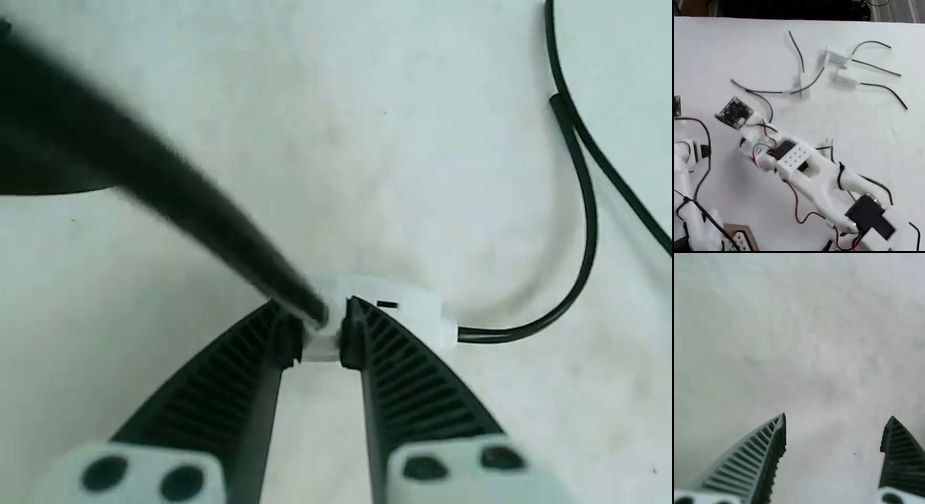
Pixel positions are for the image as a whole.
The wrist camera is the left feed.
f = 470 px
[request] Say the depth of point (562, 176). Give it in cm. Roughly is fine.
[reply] 18 cm
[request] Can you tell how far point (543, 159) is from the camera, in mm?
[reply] 185 mm
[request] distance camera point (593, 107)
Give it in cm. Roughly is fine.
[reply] 19 cm
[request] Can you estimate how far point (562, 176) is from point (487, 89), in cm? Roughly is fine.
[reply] 5 cm
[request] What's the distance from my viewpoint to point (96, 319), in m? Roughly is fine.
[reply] 0.15 m
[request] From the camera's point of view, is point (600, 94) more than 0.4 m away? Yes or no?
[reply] no
